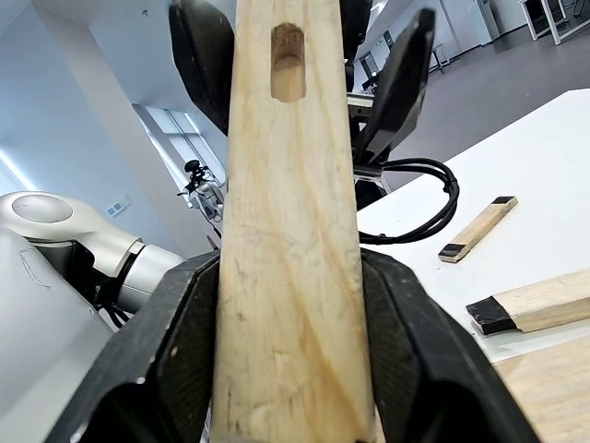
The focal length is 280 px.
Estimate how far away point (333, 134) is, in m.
0.087
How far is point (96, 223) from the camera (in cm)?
29.0
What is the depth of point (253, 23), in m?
0.101
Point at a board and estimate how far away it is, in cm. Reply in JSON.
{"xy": [291, 378], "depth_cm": 6.7}
